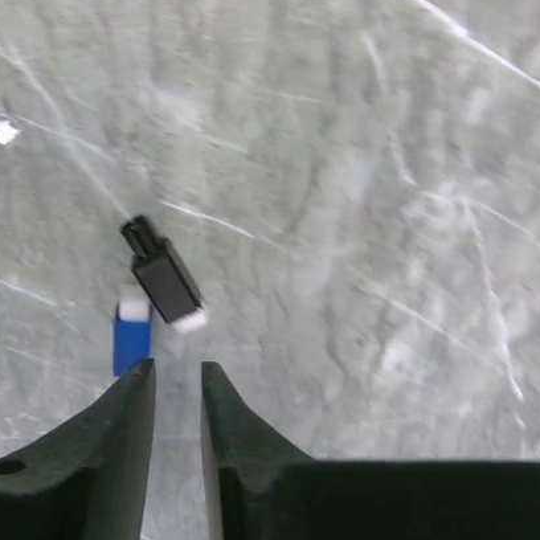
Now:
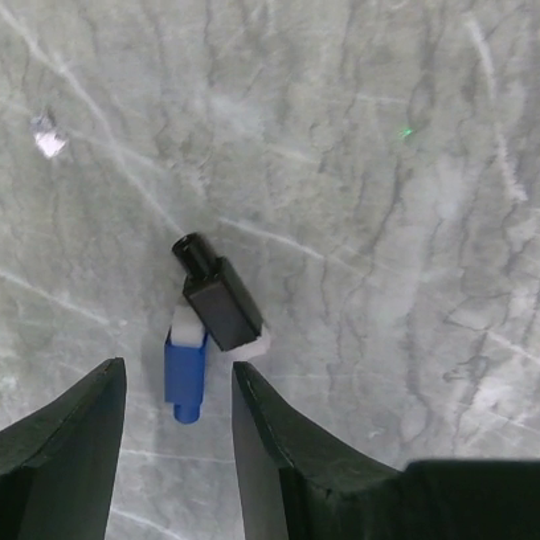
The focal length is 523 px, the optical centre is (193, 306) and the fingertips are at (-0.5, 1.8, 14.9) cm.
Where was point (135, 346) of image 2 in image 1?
[82, 326]
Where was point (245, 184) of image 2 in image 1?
[185, 171]
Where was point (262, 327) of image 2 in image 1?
[202, 302]
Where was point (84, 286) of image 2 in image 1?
[33, 269]
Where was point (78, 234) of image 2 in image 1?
[29, 218]
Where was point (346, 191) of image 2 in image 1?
[271, 177]
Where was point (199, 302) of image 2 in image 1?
[146, 279]
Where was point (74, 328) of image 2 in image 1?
[22, 311]
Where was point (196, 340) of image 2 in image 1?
[143, 315]
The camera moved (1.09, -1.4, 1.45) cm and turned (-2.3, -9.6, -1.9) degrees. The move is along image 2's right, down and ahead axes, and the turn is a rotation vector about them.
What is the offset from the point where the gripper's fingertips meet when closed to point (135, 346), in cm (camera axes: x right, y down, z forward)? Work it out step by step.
In image 1: (82, 326)
Lens distortion: small
Corrected for the turn = (82, 326) rotated by (2.3, 9.6, 1.9) degrees = (171, 303)
Shift in y = 303 − 346 = -43 px
Pixels from centre = 303 − 306 = -3 px
Depth = (focal length × move down − pixels from centre × move ahead) ÷ shift = (523 × (-1.4) − (-3) × 1.45) ÷ (-43) = (-732.2 − (-4.35)) ÷ (-43) = -727.85 ÷ (-43) = 16.9 cm
Right of the camera = (x − centre x) × depth ÷ focal length = (135 − 193) × 16.9 ÷ 523 = -1.9 cm
Down from the camera = (y − centre y) × depth ÷ focal length = (346 − 306) × 16.9 ÷ 523 = 1.3 cm
From the fingertips = (right, down, depth) − fingertips = (-1.9, 1.3, 16.9) − (-0.5, 1.8, 14.9) = (-1.4, -0.5, 2.0) cm
Would the fingertips close on that exact spot? no
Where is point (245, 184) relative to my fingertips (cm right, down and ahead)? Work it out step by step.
In image 1: (185, 171)
Lens distortion: small
Corrected for the turn = (185, 171) rotated by (2.3, 9.6, 1.9) degrees = (279, 148)
Shift in y = 148 − 184 = -36 px
Pixels from centre = 148 − 306 = -158 px
Depth = (focal length × move down − pixels from centre × move ahead) ÷ shift = (523 × (-1.4) − (-158) × 1.45) ÷ (-36) = (-732.2 − (-229.1)) ÷ (-36) = -503.1 ÷ (-36) = 14.0 cm
Right of the camera = (x − centre x) × depth ÷ focal length = (245 − 193) × 14.0 ÷ 523 = 1.4 cm
Down from the camera = (y − centre y) × depth ÷ focal length = (184 − 306) × 14.0 ÷ 523 = -3.3 cm
From the fingertips = (right, down, depth) − fingertips = (1.4, -3.3, 14.0) − (-0.5, 1.8, 14.9) = (1.9, -5.1, -0.9) cm
Would the fingertips close on that exact spot? no
